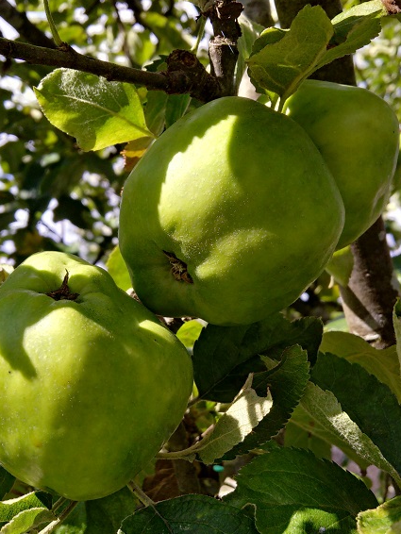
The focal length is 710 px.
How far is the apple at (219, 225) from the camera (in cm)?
27.3
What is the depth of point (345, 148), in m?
0.290
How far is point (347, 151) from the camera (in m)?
0.290
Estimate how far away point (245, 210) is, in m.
0.231
